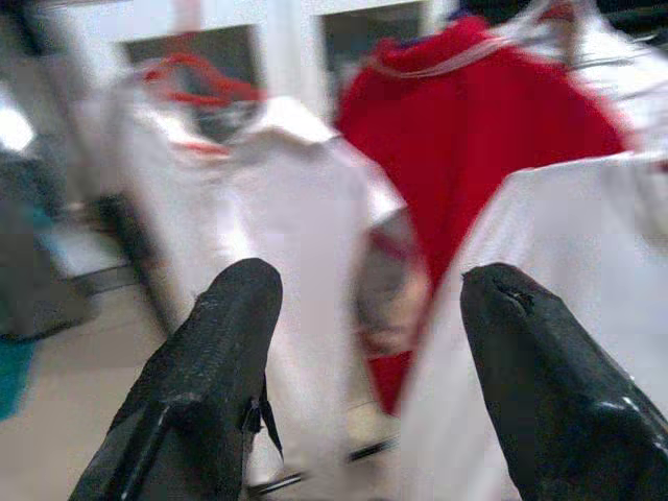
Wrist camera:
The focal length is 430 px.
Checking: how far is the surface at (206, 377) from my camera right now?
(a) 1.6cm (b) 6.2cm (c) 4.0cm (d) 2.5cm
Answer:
(b) 6.2cm
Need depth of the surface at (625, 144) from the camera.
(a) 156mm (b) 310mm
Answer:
(b) 310mm
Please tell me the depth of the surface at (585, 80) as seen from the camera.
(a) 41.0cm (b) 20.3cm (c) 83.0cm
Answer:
(a) 41.0cm
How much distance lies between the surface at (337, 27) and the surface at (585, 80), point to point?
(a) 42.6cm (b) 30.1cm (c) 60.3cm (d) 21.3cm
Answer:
(c) 60.3cm
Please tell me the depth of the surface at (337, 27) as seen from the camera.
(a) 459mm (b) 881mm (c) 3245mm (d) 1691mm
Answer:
(b) 881mm
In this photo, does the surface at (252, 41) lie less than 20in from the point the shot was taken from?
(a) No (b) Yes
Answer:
(a) No
